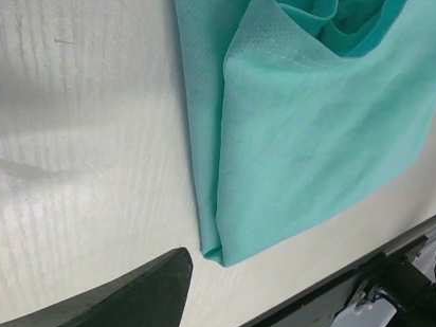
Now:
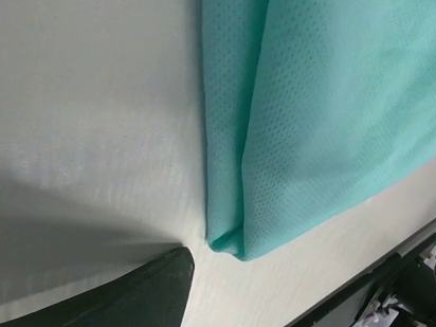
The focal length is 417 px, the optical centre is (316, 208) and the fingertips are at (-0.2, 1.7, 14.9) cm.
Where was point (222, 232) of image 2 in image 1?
[210, 248]
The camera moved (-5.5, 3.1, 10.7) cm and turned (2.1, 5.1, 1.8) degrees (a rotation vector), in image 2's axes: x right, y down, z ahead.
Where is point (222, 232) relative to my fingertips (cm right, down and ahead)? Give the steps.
Same point in image 1: (210, 248)
Lens distortion: small
Without the rotation = (210, 248) rotated by (-2.1, -5.1, -1.8) degrees = (171, 269)
Parallax in x = 171 - 222 = -51 px
Pixels from centre = 171 - 316 = -145 px
Depth = (focal length · move right - pixels from centre · move ahead) / parallax = (417 · (-5.5) - (-145) · 10.7) / (-51) = (-2293.5 - (-1551.5)) / (-51) = -742 / (-51) = 14.5 cm
Right of the camera = (x - centre x) · depth / focal length = (222 - 316) · 14.5 / 417 = -3.3 cm
Down from the camera = (y - centre y) · depth / focal length = (232 - 208) · 14.5 / 417 = 0.8 cm
From the fingertips = (right, down, depth) - fingertips = (-3.3, 0.8, 14.5) - (-0.2, 1.7, 14.9) = (-3.1, -0.9, -0.4) cm
Between the fingers? maybe
